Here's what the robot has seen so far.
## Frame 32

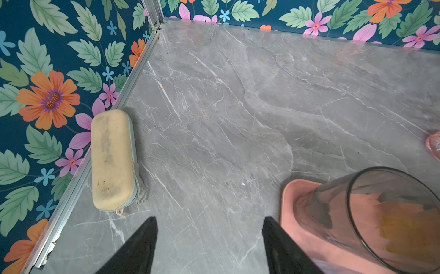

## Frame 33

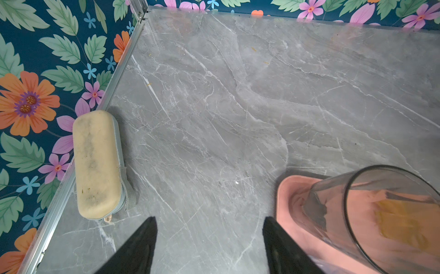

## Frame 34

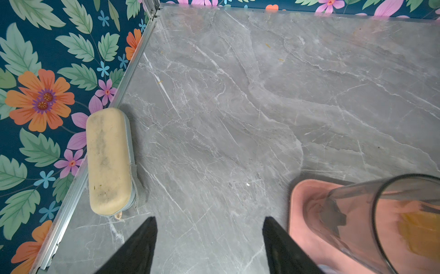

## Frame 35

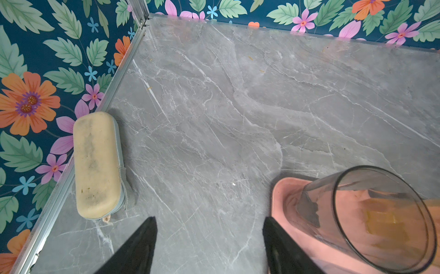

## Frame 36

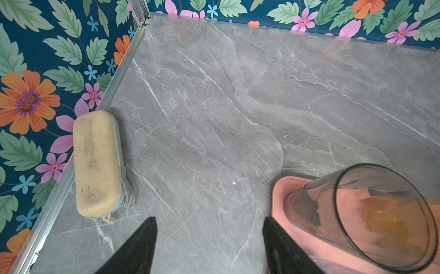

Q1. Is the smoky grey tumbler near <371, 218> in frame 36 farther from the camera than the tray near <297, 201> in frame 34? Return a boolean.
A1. false

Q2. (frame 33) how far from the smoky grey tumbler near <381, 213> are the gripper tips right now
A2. 213 mm

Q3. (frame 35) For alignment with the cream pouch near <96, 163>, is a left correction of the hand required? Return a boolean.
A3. true

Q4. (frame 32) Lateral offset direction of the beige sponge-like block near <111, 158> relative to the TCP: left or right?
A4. left

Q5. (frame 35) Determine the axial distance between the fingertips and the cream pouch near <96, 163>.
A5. 153 mm

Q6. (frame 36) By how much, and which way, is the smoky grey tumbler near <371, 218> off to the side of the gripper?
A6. right: 195 mm

